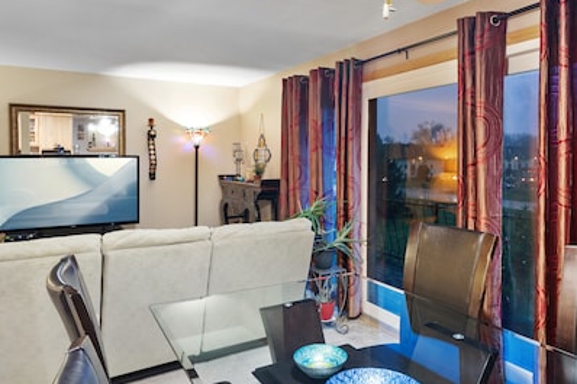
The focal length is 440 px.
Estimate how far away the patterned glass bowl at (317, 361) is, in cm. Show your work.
Opposite edges: (292, 359), (347, 359)
Actual span ~ 19.9 cm
Span in pixels = 347 - 292 = 55 px
Depth = focal length * actual span / span in pixels = 440 * 19.9 / 55 = 159.2 cm
